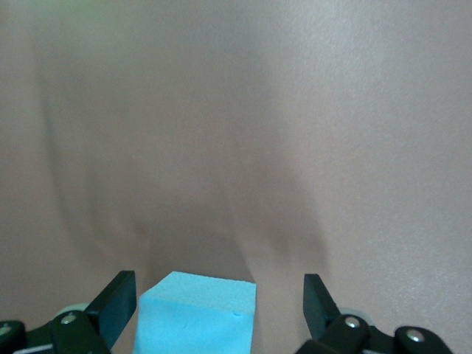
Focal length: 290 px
Lining my fingers up with the light blue block at <198, 313> takes a sideways move of 0.9 cm left.
The light blue block at <198, 313> sits 14.0 cm from the camera.
